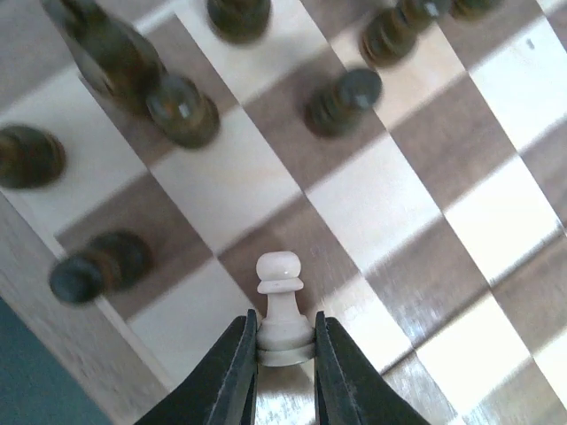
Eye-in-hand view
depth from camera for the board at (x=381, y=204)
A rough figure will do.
~4 inches.
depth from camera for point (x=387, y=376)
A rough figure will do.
~4 inches.
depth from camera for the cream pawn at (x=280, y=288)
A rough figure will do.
~3 inches.
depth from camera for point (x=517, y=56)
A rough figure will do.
~4 inches.
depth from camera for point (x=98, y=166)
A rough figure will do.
~4 inches.
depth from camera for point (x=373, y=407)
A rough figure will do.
~2 inches.
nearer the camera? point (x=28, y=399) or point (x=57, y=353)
Point (x=57, y=353).
